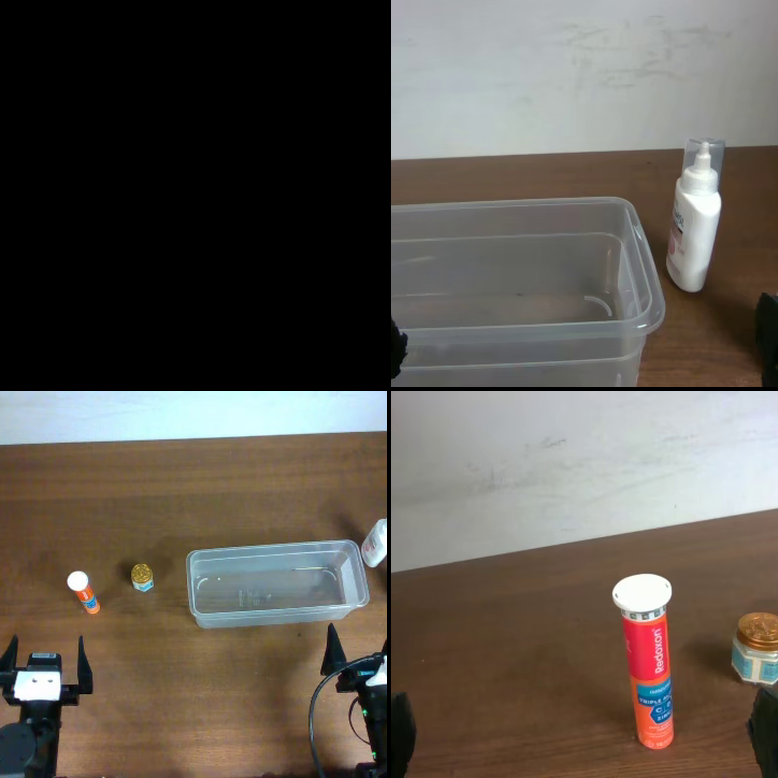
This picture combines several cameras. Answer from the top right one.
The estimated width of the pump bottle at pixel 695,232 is 3.7 centimetres.
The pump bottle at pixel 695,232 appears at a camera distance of 29.0 centimetres.
